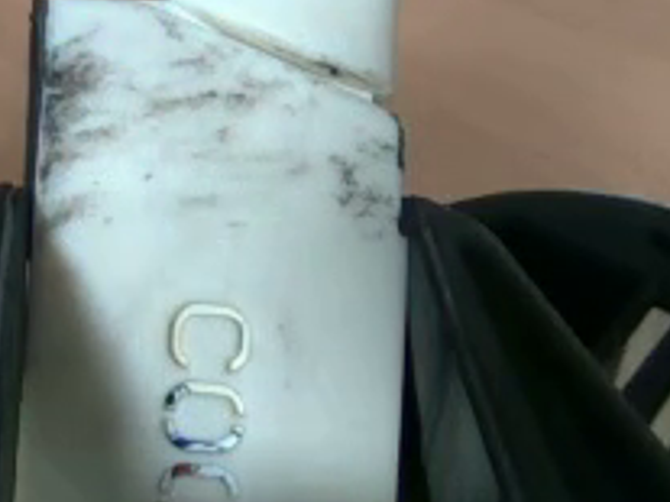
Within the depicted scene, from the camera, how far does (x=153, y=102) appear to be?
13.9cm

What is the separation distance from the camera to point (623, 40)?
64.0 centimetres

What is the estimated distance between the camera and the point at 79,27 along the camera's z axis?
142 mm

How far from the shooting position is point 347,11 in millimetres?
148
